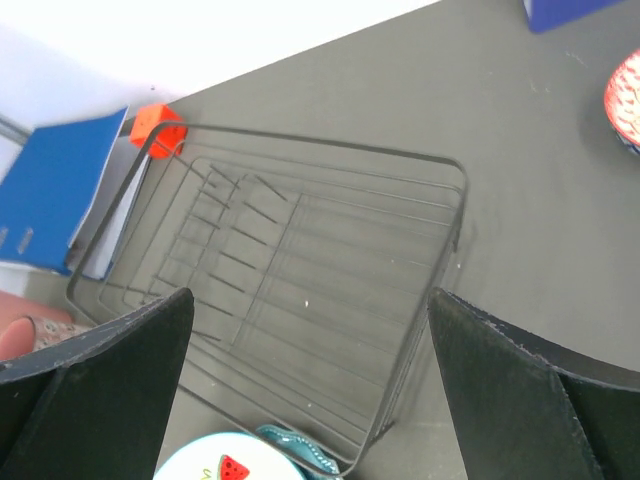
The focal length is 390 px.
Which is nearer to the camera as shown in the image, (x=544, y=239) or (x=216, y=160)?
(x=544, y=239)

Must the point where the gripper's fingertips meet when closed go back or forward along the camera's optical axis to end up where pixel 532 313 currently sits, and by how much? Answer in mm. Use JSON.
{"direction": "forward", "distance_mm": 192}

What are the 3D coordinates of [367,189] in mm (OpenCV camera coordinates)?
(56, -63, 463)

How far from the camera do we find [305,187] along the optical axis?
507 mm

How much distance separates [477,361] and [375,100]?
1.508 ft

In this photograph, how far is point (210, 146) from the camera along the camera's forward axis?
0.62 m

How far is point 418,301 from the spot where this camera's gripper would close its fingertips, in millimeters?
263

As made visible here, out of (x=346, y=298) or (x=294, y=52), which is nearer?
(x=346, y=298)

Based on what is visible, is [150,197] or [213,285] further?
[150,197]

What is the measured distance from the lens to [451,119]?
44.8cm

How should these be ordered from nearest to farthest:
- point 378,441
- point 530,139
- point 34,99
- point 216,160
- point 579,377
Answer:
point 579,377 < point 378,441 < point 530,139 < point 216,160 < point 34,99

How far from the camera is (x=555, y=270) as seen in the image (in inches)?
13.62

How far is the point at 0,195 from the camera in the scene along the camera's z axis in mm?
723

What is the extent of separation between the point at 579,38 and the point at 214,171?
0.49m

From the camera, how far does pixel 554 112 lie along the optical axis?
1.307ft

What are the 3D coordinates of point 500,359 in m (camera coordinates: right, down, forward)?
(0.043, 0.027, 0.092)

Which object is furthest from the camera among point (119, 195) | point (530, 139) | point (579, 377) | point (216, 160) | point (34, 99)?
point (34, 99)

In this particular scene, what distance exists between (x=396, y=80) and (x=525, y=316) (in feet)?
1.08

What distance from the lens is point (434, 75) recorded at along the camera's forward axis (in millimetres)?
482

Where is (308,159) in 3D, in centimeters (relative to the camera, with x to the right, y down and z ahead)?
(-1.5, -11.1, 52.2)

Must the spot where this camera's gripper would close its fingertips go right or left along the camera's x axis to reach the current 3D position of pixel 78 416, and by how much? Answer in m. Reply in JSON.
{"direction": "left", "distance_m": 0.045}

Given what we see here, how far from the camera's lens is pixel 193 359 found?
19.12 inches

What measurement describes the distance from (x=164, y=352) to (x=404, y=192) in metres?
0.36

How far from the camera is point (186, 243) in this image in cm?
56.6

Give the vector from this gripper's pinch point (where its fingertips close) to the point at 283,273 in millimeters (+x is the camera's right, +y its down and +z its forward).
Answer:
(-40, 16, 323)

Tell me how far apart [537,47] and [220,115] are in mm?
457

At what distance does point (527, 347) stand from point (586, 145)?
371 millimetres
